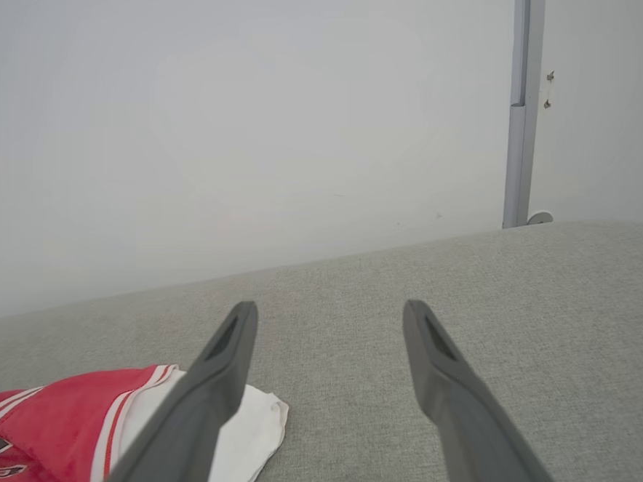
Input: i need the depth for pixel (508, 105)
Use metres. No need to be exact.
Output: 0.51
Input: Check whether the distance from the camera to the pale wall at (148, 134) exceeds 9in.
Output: Yes
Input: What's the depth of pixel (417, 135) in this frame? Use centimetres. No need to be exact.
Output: 53
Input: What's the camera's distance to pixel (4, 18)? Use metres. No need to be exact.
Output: 0.43
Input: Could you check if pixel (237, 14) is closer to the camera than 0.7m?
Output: Yes
